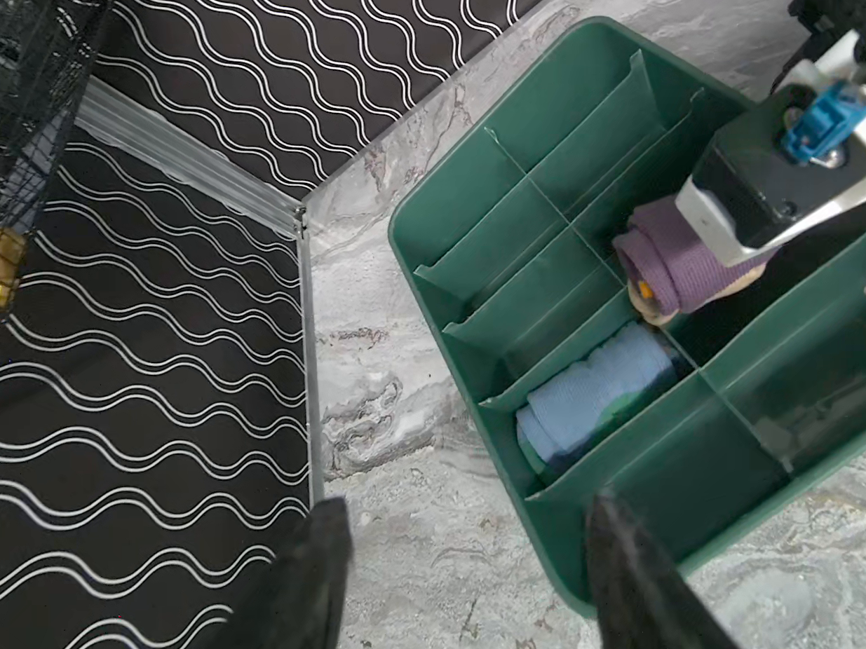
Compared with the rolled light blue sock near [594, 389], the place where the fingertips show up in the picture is lower.
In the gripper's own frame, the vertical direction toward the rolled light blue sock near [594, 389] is down.
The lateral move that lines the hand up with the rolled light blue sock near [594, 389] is 79 mm right.
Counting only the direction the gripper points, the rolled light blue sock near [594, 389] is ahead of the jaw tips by 159 mm.
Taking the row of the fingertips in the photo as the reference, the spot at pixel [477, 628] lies below it.
